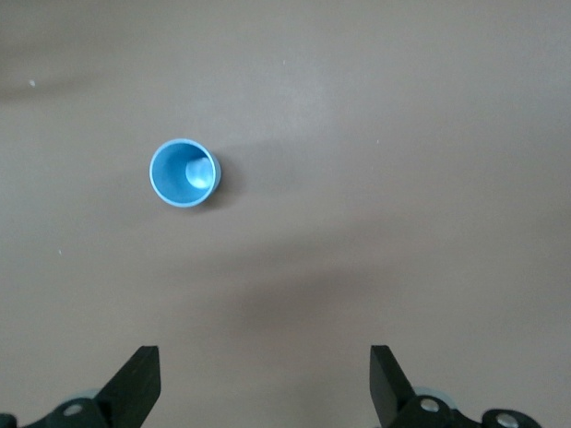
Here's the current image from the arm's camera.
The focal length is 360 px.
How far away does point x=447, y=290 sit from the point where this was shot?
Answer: Maybe 55.9 centimeters.
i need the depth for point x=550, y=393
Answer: Roughly 58.4 centimeters.
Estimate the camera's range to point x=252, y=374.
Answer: I'd estimate 57.4 centimeters.
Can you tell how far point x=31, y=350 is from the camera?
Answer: The depth is 56.4 centimeters.
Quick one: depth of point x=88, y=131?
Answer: Estimated at 52.2 centimeters.
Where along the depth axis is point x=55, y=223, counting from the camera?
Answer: Maybe 53.9 centimeters.
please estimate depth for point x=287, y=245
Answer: 54.7 centimeters.
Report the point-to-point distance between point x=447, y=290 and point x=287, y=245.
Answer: roughly 26.4 centimeters
